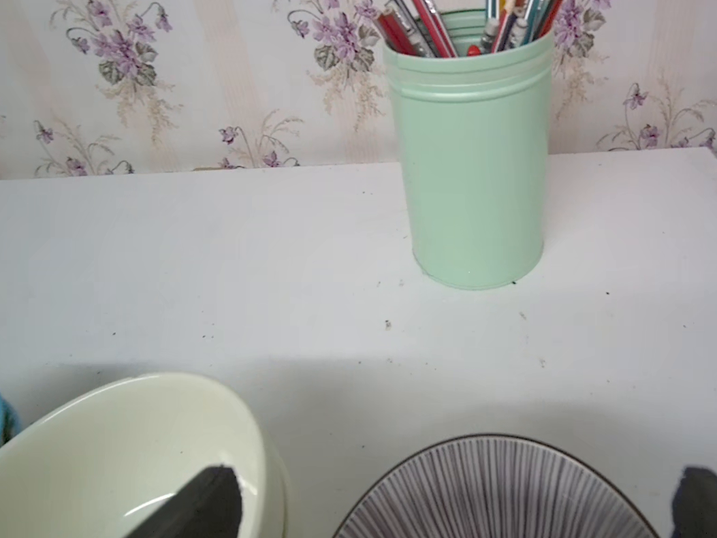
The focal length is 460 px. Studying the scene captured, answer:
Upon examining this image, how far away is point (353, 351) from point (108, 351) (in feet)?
0.56

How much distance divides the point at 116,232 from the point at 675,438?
473 millimetres

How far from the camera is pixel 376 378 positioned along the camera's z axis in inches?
11.41

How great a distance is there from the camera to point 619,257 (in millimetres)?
315

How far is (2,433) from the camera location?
0.23 m

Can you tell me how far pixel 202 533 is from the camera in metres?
0.09

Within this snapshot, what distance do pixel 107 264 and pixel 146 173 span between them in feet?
0.50

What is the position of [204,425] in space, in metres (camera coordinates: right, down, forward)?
(-0.058, 0.057, 0.204)

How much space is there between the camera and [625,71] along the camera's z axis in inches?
15.79

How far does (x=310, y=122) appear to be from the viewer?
0.51 metres

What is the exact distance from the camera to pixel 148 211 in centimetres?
49.1

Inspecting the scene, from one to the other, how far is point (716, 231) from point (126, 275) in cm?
47.7

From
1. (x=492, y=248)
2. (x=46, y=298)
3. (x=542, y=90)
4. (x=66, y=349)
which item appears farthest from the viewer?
(x=46, y=298)

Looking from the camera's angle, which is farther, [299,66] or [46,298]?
[299,66]

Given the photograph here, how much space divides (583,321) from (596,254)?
0.219ft

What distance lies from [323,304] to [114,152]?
0.38m

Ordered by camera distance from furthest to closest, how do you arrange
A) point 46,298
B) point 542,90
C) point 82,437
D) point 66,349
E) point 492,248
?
point 46,298, point 66,349, point 492,248, point 542,90, point 82,437

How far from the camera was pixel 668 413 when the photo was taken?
22.9 cm

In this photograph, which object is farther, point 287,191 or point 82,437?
point 287,191

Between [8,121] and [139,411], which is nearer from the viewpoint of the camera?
[139,411]

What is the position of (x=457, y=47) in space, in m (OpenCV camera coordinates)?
(0.072, -0.149, 0.311)

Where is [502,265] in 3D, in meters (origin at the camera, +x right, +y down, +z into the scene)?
(0.103, -0.002, 0.311)

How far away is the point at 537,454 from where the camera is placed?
0.16 metres
